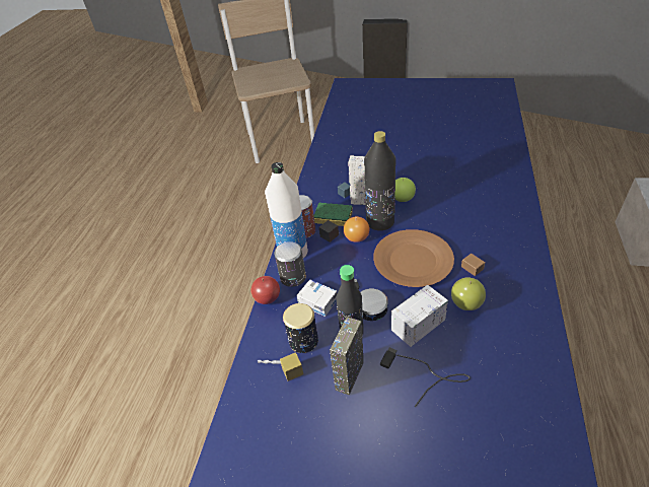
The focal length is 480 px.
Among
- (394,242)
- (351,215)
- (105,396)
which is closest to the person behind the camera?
(394,242)

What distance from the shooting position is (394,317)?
3.777 feet

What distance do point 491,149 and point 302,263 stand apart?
870 mm

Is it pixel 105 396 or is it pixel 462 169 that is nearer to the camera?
pixel 462 169

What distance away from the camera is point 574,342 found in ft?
6.443

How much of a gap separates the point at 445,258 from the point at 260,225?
4.871 feet

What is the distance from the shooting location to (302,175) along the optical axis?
170.5cm

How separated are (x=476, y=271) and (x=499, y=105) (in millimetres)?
947

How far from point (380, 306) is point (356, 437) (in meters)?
0.328

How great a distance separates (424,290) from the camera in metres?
1.183

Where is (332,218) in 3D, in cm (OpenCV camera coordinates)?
(2.4, -7.7, 148.2)

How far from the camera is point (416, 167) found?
1678 millimetres

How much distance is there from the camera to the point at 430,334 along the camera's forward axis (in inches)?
46.64

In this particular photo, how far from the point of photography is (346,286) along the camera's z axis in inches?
41.94

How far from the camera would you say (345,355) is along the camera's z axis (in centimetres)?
97.2

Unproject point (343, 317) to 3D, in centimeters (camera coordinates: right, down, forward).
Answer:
(4.4, 17.3, 112.6)

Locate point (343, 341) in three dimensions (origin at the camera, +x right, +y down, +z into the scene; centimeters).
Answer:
(3.9, 20.3, 99.6)

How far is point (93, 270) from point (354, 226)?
1.721 metres

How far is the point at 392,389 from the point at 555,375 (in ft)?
1.197

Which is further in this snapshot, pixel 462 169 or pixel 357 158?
pixel 462 169

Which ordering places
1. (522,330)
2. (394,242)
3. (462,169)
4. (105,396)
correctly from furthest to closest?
(105,396)
(462,169)
(394,242)
(522,330)

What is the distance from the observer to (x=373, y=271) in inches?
53.12
